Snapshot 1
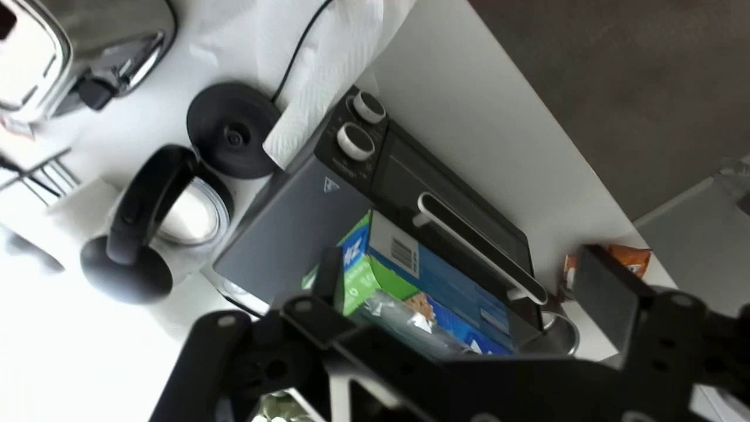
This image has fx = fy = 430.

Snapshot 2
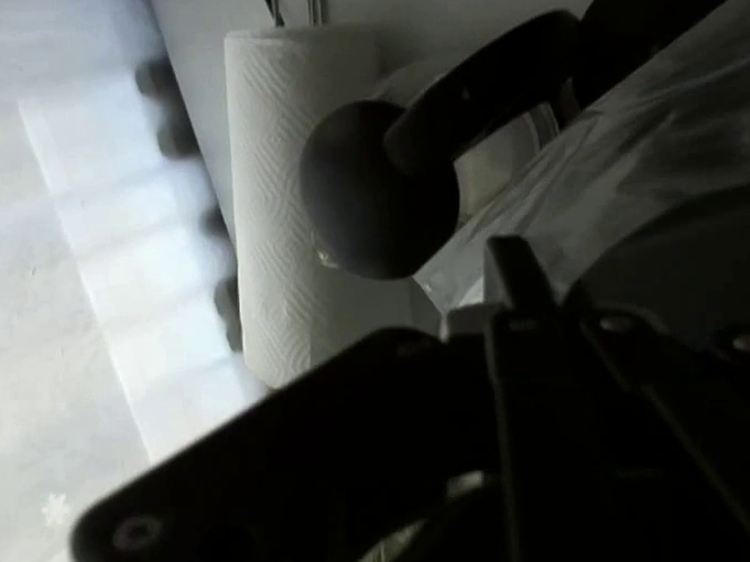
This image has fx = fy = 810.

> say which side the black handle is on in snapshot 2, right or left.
Right
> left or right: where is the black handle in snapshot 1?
Left
